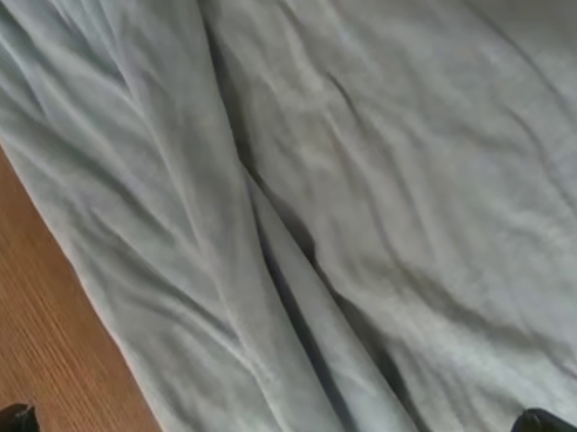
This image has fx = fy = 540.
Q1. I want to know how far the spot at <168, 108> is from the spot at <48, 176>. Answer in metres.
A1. roughly 0.060 m

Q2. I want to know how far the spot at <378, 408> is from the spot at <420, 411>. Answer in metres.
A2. roughly 0.016 m

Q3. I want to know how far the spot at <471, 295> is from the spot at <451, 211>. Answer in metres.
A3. roughly 0.033 m

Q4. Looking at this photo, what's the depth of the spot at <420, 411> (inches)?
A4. That's 8.2 in.

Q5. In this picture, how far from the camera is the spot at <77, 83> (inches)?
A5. 8.9 in, roughly.

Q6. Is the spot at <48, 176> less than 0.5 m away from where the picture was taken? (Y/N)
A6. Y.

